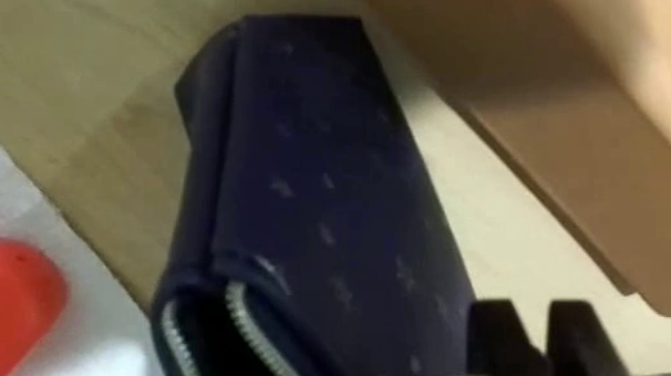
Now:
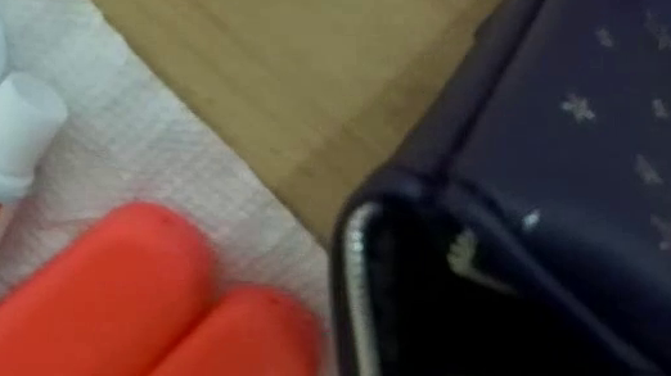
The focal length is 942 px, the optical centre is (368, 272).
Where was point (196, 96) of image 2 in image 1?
out of view
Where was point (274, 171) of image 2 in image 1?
[25, 156]
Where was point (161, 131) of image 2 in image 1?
out of view
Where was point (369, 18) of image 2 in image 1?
[102, 49]
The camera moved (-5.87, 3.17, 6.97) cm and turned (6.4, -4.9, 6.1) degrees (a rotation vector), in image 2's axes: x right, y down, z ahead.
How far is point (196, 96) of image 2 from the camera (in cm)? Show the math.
Match in image 1: out of view, so can't triangulate
Depth by eye ~ 22.6 cm
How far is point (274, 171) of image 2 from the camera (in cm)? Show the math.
Match in image 1: (25, 156)
Lens distortion: small
With the camera's turn undone = (25, 156) rotated by (-6.4, 4.9, -6.1) degrees = (111, 295)
Disparity in x = 111 - 274 = -163 px
Pixels from centre = 111 - 368 = -257 px
Depth = (focal length * move right - pixels from centre * move ahead) / disparity = (942 * (-5.87) - (-257) * 6.97) / (-163) = (-5529.54 - (-1791.29)) / (-163) = -3738.25 / (-163) = 22.9 cm
